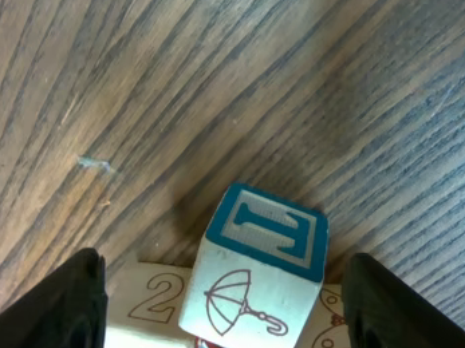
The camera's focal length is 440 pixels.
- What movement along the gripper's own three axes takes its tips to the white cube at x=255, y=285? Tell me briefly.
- Roughly 0.5 centimetres right, 0.8 centimetres down and 0.4 centimetres forward.
